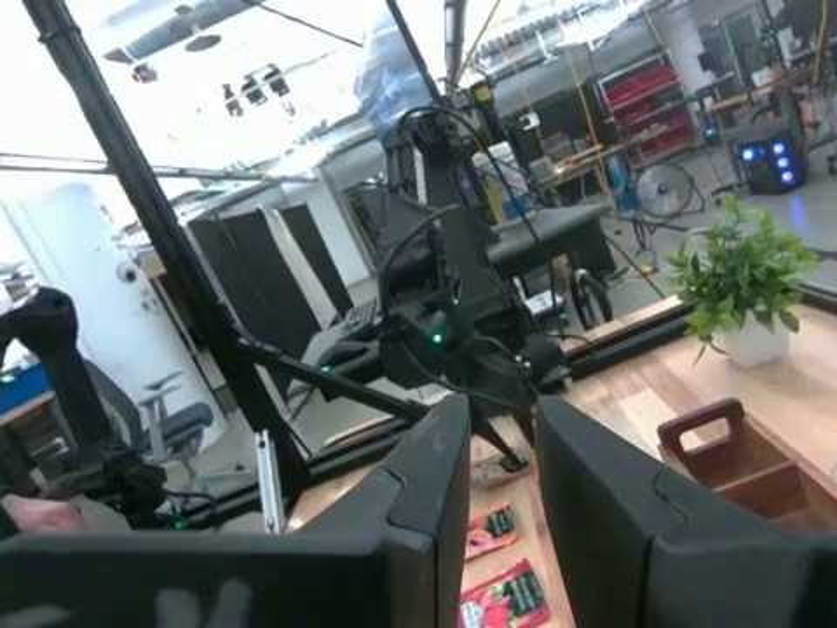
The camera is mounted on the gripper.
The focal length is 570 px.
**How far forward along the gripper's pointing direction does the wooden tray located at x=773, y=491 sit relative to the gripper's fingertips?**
228 mm

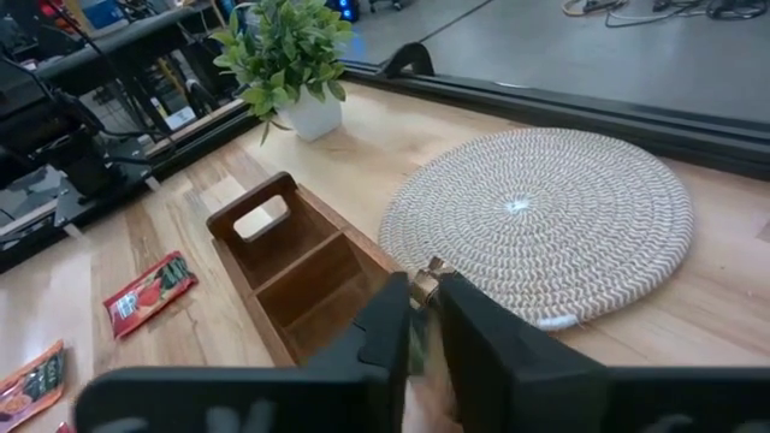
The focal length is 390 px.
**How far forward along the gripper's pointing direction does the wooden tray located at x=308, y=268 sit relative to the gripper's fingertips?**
118 mm

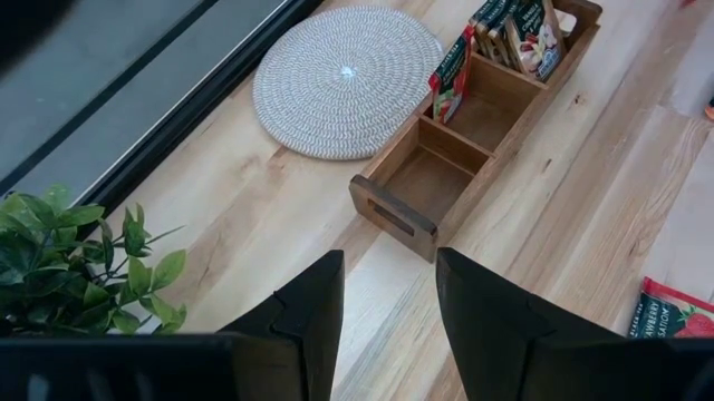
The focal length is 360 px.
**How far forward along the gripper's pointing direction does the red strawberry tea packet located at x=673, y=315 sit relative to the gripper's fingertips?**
110 mm

